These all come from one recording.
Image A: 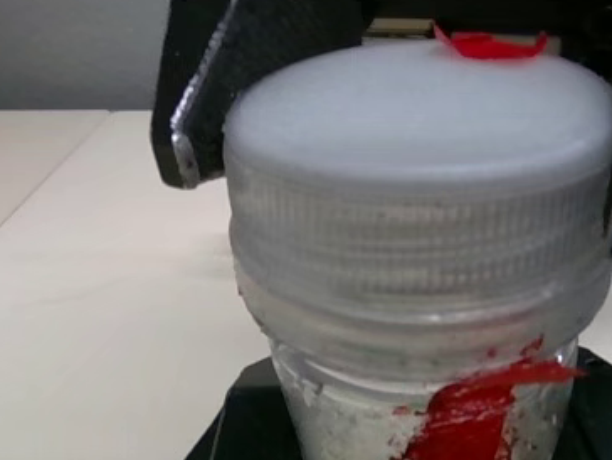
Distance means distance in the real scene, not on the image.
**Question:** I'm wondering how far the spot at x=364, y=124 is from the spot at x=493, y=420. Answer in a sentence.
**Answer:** Measured point to point, the spot at x=493, y=420 and the spot at x=364, y=124 are 2.8 centimeters apart.

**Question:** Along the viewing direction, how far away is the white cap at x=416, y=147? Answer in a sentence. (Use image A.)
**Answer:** Relative to the camera, the white cap at x=416, y=147 sits at a depth of 5.3 centimeters.

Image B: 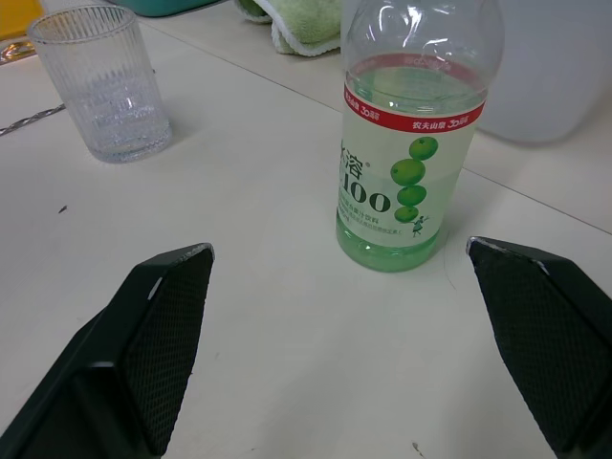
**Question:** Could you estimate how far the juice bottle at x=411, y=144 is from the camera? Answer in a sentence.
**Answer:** The distance between the lens and the juice bottle at x=411, y=144 is 15.6 centimeters.

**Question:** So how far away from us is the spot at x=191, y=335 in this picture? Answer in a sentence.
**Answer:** Measured from the camera, the spot at x=191, y=335 is 8.4 centimeters away.

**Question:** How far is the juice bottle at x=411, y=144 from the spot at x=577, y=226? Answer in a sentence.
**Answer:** The actual distance between the juice bottle at x=411, y=144 and the spot at x=577, y=226 is close to 16.4 centimeters.

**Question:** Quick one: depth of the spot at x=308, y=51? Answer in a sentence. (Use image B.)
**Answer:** Along the camera's viewing axis, the spot at x=308, y=51 is 40.5 centimeters out.

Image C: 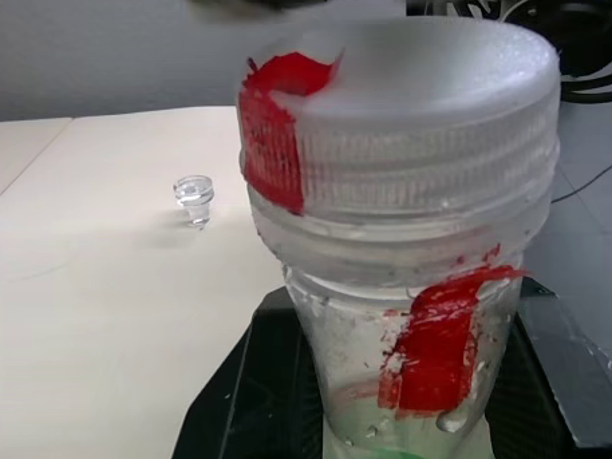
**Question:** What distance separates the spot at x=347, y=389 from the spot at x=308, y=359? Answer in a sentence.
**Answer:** As the crow flies, the spot at x=347, y=389 to the spot at x=308, y=359 is 0.7 centimeters.

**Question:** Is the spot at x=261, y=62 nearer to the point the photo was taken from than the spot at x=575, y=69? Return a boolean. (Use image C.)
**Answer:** True

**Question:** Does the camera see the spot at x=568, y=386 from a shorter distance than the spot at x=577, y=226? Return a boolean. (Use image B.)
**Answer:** True

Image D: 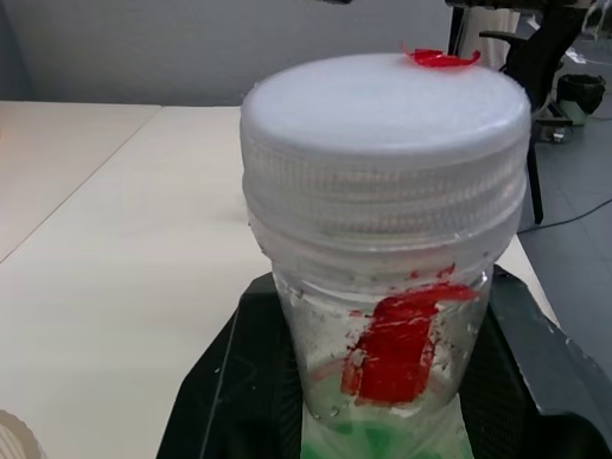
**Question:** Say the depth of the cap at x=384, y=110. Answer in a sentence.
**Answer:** The cap at x=384, y=110 has a depth from the camera of 5.6 centimeters.

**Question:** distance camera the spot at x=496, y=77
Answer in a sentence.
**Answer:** In this image, the depth of the spot at x=496, y=77 is roughly 6.1 centimeters.

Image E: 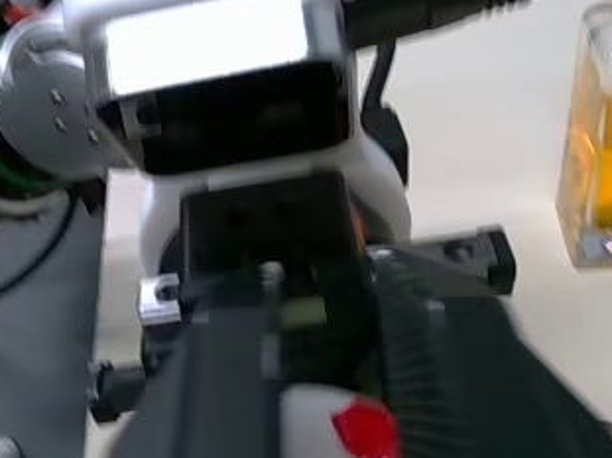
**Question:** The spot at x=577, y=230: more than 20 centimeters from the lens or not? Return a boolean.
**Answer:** True

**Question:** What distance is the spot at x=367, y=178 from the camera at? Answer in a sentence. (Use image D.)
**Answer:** Relative to the camera, the spot at x=367, y=178 sits at a depth of 5.1 centimeters.

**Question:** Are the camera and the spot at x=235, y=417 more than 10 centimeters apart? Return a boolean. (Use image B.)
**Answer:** True

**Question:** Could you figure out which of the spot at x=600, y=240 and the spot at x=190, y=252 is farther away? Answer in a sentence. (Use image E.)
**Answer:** Between the spot at x=190, y=252 and the spot at x=600, y=240, the one that lies farther from the camera is the spot at x=600, y=240.

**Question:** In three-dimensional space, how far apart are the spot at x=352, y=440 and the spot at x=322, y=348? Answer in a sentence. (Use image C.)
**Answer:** The spot at x=322, y=348 lies at a distance from the spot at x=352, y=440 of about 1.9 centimeters.

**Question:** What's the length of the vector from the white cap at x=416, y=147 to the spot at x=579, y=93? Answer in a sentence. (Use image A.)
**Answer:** Taking depth into account, the white cap at x=416, y=147 and the spot at x=579, y=93 are 1.8 centimeters apart.

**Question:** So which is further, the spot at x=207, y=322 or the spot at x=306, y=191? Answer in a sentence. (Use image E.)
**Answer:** When the spot at x=207, y=322 and the spot at x=306, y=191 are compared by camera distance, the farther is the spot at x=306, y=191.

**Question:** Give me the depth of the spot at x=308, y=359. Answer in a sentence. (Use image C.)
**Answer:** The range from the camera to the spot at x=308, y=359 is 6.9 centimeters.

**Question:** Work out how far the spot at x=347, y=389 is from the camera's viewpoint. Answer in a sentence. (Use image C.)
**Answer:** In camera coordinates, the spot at x=347, y=389 has a depth of 7.0 centimeters.

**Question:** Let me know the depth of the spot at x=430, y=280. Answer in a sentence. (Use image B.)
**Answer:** From where the picture was taken, the spot at x=430, y=280 is about 21.6 centimeters away.

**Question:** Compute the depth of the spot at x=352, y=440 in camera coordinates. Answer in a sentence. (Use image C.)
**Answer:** From where the picture was taken, the spot at x=352, y=440 is about 7.6 centimeters away.

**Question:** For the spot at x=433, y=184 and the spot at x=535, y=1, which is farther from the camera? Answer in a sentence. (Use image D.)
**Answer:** Out of the spot at x=433, y=184 and the spot at x=535, y=1, the one further from the camera is the spot at x=535, y=1.

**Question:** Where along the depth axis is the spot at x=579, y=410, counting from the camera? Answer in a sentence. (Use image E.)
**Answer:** The spot at x=579, y=410 appears at a camera distance of 7.4 centimeters.

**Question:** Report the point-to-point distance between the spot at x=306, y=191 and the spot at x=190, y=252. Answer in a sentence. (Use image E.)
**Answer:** In the real scene, the spot at x=306, y=191 and the spot at x=190, y=252 are separated by 2.5 centimeters, point to point.

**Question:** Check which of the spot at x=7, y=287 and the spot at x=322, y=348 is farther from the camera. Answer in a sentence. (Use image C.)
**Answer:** In terms of distance to the camera, between the spot at x=7, y=287 and the spot at x=322, y=348 the larger belongs to the spot at x=7, y=287.

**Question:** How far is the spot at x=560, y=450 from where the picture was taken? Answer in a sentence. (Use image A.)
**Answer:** The camera sees the spot at x=560, y=450 at a depth of 6.4 centimeters.

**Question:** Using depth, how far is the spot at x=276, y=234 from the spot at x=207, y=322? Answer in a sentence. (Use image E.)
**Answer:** Measured in 3D, the distance from the spot at x=276, y=234 to the spot at x=207, y=322 is 6.5 centimeters.

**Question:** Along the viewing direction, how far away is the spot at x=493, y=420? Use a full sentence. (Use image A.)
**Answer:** The distance from the camera to the spot at x=493, y=420 comes out to 5.7 centimeters.

